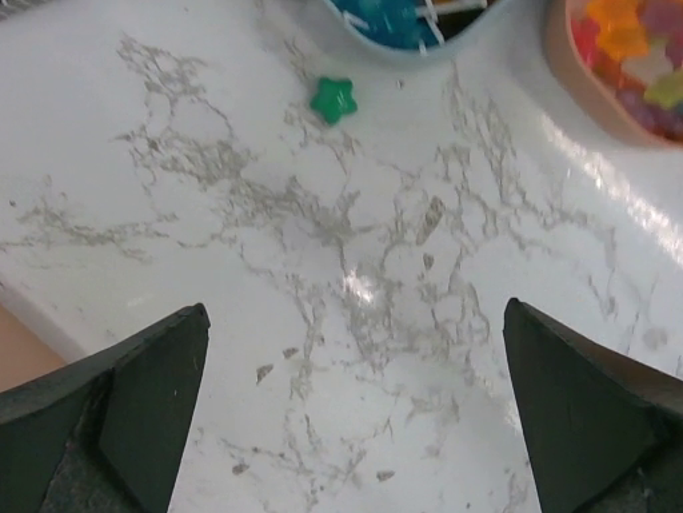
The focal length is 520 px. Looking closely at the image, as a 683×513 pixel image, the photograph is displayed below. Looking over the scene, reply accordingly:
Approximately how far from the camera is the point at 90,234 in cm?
29.6

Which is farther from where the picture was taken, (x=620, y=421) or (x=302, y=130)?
(x=302, y=130)

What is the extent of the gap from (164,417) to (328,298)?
0.569ft

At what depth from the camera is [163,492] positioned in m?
0.117

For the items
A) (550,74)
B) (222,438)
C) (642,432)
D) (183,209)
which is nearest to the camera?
(642,432)

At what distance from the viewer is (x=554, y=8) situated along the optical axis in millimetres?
227

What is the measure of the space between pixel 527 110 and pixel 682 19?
2.95 inches

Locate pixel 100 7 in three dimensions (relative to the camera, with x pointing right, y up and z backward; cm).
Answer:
(-12.6, 13.0, -27.4)

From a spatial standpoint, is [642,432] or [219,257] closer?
[642,432]

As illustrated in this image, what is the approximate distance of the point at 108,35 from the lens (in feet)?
0.905

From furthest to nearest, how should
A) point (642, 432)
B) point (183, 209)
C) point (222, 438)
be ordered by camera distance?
point (222, 438) > point (183, 209) > point (642, 432)

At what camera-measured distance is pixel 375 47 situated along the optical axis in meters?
0.223

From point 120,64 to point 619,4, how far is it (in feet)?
0.801

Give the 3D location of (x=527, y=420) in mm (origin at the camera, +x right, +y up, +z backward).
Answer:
(46, -40, -127)

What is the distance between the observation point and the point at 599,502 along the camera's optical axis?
0.089 m

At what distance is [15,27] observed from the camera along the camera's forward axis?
0.921 ft

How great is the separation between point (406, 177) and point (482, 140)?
0.043m

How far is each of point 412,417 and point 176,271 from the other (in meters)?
0.155

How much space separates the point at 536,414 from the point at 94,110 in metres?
0.268

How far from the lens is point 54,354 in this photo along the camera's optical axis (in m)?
0.311

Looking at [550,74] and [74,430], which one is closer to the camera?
[74,430]

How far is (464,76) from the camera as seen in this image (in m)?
0.259

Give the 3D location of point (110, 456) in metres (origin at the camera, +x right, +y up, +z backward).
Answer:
(-0.041, -0.035, -0.093)
